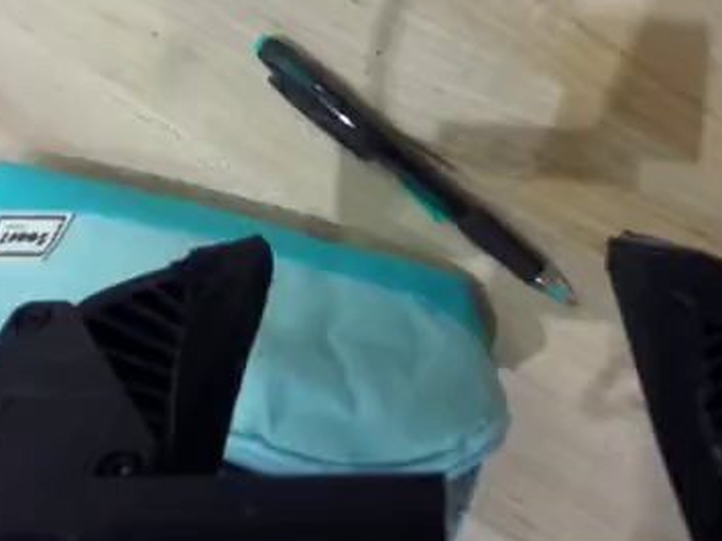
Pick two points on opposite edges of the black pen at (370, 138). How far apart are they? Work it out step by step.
Actual size ≈ 14.7 cm
Edges: (257, 45), (573, 304)
Size in pixels = √((573 − 257)² + (304 − 45)²) = 409 px
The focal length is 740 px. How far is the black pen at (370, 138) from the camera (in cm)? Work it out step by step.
Depth = focal length × actual size ÷ size in pixels = 740 × 14.7 ÷ 409 = 26.6 cm
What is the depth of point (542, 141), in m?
0.26
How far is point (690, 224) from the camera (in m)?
0.25
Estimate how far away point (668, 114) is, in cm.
24.3
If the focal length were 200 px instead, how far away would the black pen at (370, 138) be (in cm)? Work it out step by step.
Depth = focal length × actual size ÷ size in pixels = 200 × 14.7 ÷ 409 = 7.2 cm
